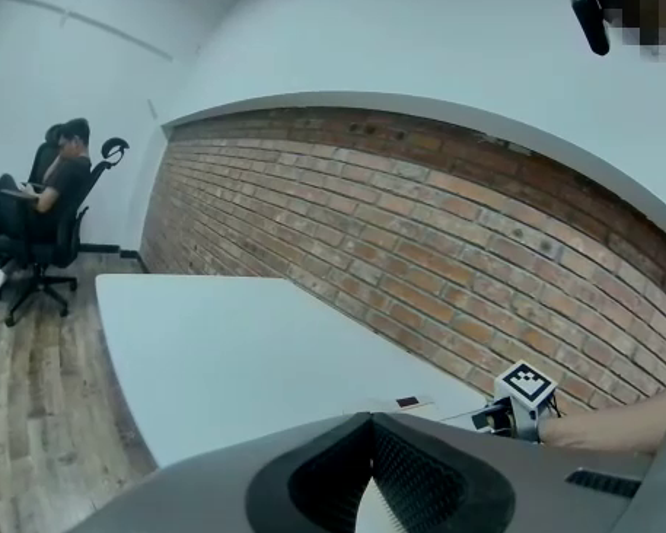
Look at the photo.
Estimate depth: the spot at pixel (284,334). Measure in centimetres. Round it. 46 centimeters
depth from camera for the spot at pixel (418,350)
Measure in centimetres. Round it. 57 centimeters
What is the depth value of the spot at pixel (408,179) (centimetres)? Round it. 64 centimeters
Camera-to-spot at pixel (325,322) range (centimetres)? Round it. 60 centimeters
